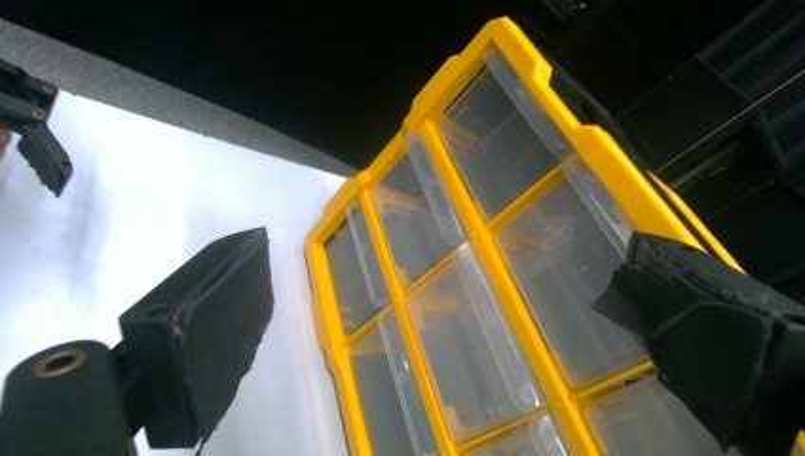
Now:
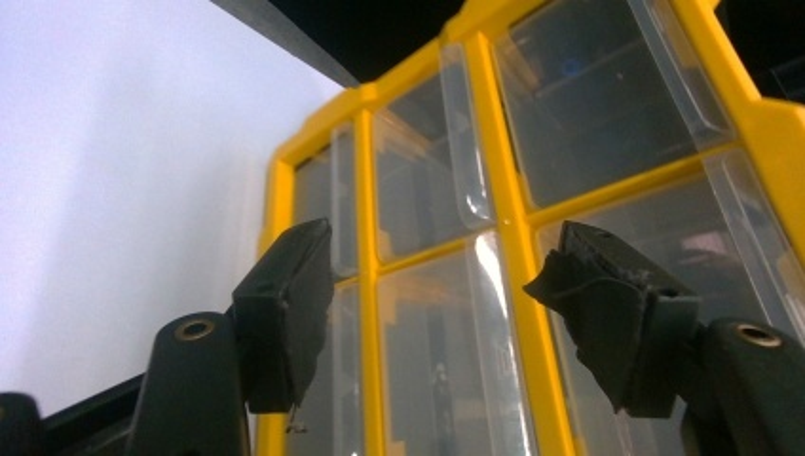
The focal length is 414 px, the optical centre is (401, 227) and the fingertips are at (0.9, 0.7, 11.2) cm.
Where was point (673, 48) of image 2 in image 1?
[533, 107]
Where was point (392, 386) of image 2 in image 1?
[434, 368]
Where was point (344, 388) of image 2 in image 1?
[402, 380]
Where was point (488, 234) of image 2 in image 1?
[465, 245]
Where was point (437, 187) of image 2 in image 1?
[431, 228]
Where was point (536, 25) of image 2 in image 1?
[461, 106]
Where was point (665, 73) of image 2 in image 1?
[531, 122]
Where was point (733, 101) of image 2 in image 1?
[565, 130]
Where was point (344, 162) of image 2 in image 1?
[360, 229]
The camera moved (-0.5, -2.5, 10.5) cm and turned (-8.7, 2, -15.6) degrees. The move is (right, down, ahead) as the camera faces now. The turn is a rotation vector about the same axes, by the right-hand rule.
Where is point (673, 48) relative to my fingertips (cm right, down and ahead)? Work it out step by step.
Same point in image 1: (533, 107)
Lens distortion: small
Without the rotation = (533, 107) rotated by (8.7, -2, 15.6) degrees = (561, 79)
Shift in x = 561 - 673 = -112 px
Pixels from centre = 561 - 401 = 160 px
Depth = (focal length * move right - pixels from centre * move ahead) / shift = (414 * (-0.5) - 160 * 10.5) / (-112) = (-207 - 1680) / (-112) = -1887 / (-112) = 16.8 cm
Right of the camera = (x - centre x) * depth / focal length = (673 - 401) * 16.8 / 414 = 11.0 cm
Down from the camera = (y - centre y) * depth / focal length = (48 - 227) * 16.8 / 414 = -7.3 cm
From the fingertips = (right, down, depth) - fingertips = (11.0, -7.3, 16.8) - (0.9, 0.7, 11.2) = (10.1, -8.0, 5.6) cm
Between the fingers? no
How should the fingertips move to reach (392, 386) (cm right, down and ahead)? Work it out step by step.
Same point in image 1: (434, 368)
Lens distortion: small
Without the rotation = (434, 368) rotated by (8.7, -2, 15.6) degrees = (389, 303)
Shift in y = 303 - 386 = -83 px
Pixels from centre = 303 - 227 = 76 px
Depth = (focal length * move down - pixels from centre * move ahead) / shift = (414 * (-2.5) - 76 * 10.5) / (-83) = (-1035 - 798) / (-83) = -1833 / (-83) = 22.1 cm
Right of the camera = (x - centre x) * depth / focal length = (392 - 401) * 22.1 / 414 = -0.5 cm
Down from the camera = (y - centre y) * depth / focal length = (386 - 227) * 22.1 / 414 = 8.5 cm
From the fingertips = (right, down, depth) - fingertips = (-0.5, 8.5, 22.1) - (0.9, 0.7, 11.2) = (-1.4, 7.8, 10.9) cm
Between the fingers? no
